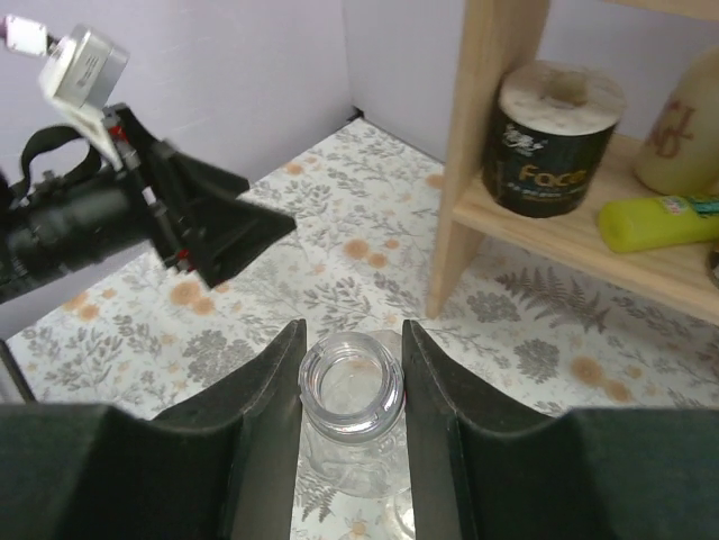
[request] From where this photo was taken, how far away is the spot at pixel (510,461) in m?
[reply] 0.048 metres
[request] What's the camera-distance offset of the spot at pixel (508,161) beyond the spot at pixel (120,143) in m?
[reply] 0.116 metres
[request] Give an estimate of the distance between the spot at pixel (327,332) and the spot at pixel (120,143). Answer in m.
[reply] 0.380 metres
